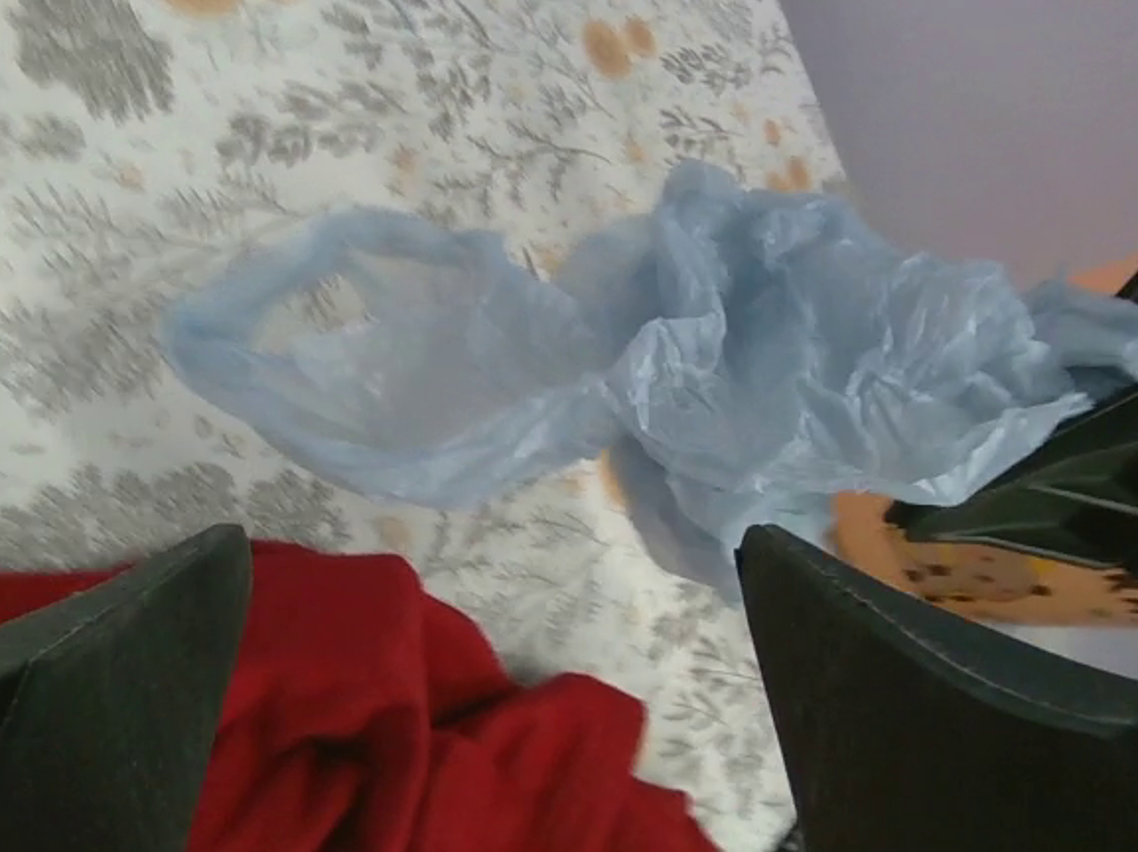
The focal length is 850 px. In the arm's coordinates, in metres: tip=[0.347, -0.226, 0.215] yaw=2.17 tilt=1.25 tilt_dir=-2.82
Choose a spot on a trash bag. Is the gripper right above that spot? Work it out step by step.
Trash bag: pixel (697, 359)
Spot straight below the gripper: (146, 600)
Offset right in the image ≈ 0.074 m
Offset up in the image ≈ 0.053 m
Image right, in the arm's axes = (cos(yaw), sin(yaw)) = (cos(2.17), sin(2.17)) = (-0.564, 0.826)
Image up, in the arm's axes = (-sin(yaw), cos(yaw)) = (-0.826, -0.564)
Move = offset right × image right + offset up × image up = 0.074 × (-0.564, 0.826) + 0.053 × (-0.826, -0.564) = (-0.086, 0.031) m
Target = tip + move = (0.347, -0.226) + (-0.086, 0.031) = (0.261, -0.195) m
Length of the move = √((-0.086)² + 0.031²) = 0.091 m
Lined up (within 0.02 m)? 0.091 ≥ 0.02, so no
